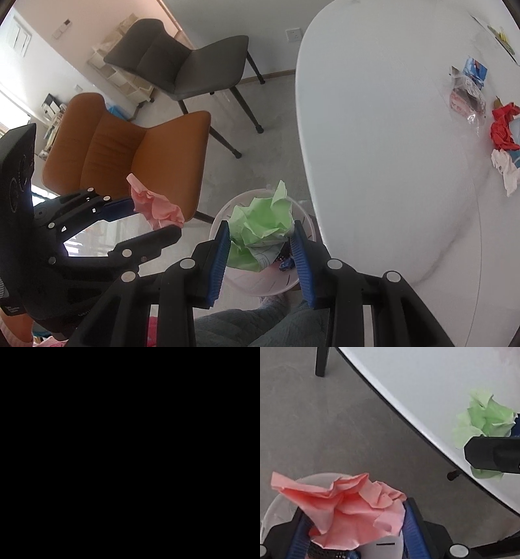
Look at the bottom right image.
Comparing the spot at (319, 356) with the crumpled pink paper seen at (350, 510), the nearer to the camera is the crumpled pink paper seen at (350, 510).
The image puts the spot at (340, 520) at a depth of 10.8 cm.
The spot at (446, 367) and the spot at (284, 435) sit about 85.5 cm from each other.
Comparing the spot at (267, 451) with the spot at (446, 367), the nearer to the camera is the spot at (446, 367).
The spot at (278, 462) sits 92.7 cm from the camera.
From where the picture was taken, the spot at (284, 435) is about 97.4 cm away.
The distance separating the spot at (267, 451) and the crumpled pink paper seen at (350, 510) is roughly 95.6 cm.
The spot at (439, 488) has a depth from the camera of 105.1 cm.
